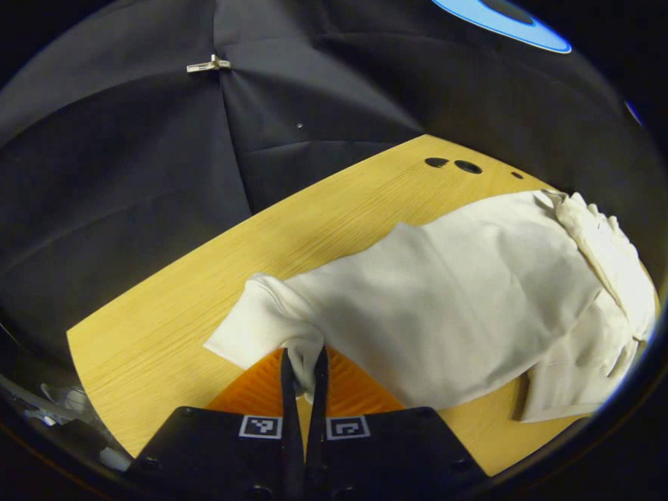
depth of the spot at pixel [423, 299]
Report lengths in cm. around 18 centimeters
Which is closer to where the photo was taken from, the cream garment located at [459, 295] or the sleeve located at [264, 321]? the sleeve
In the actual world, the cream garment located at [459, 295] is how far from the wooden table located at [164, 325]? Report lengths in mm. around 242 millimeters
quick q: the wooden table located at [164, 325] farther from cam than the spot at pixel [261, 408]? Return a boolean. true
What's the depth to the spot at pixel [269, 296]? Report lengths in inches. around 6 inches
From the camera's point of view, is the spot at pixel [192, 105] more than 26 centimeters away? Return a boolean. true
